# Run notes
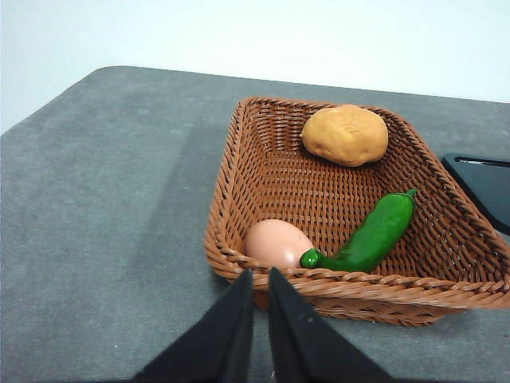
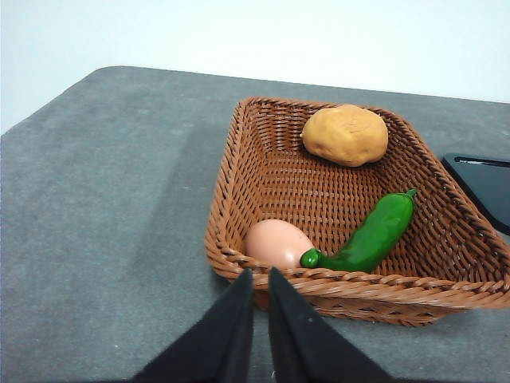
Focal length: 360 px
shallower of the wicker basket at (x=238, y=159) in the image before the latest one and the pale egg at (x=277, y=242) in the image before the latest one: pale egg
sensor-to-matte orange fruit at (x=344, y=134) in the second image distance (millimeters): 379
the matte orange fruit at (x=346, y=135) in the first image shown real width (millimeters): 91
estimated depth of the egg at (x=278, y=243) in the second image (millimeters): 244
